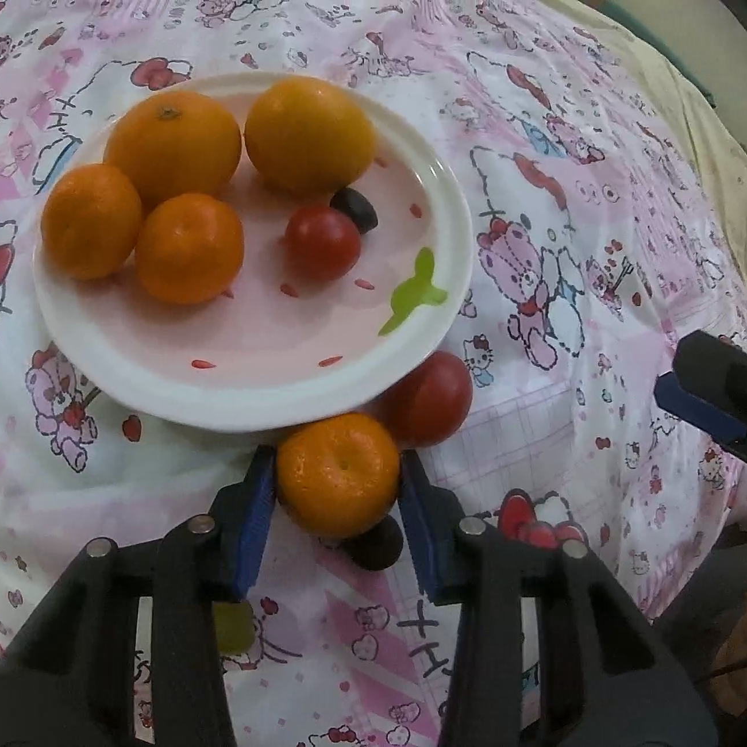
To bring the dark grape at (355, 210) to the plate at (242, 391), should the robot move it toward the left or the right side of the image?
left
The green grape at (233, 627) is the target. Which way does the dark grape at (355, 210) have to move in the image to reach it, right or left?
left
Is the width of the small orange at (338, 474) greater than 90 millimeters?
no
